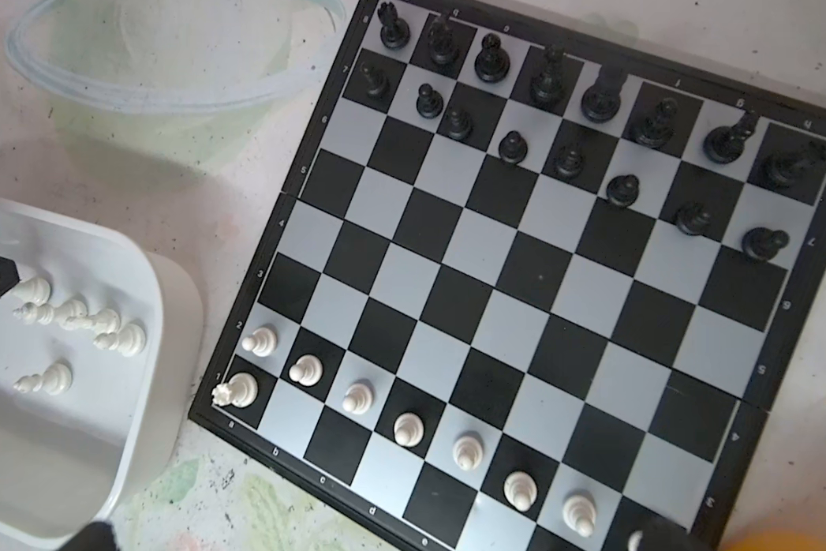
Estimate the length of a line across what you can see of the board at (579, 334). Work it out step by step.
Real span ≈ 28.1 cm
Endpoints: (273, 208), (766, 412)
Span in the image = √((766 - 273)² + (412 - 208)²) = 534 px
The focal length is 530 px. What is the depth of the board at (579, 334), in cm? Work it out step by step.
Distance = focal length × real span / span in the image = 530 × 28.1 / 534 = 27.9 cm
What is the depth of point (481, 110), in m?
0.307
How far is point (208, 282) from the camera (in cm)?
35.2
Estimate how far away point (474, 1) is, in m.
0.316
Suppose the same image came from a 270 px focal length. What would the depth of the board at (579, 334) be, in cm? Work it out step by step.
Distance = focal length × real span / span in the image = 270 × 28.1 / 534 = 14.2 cm
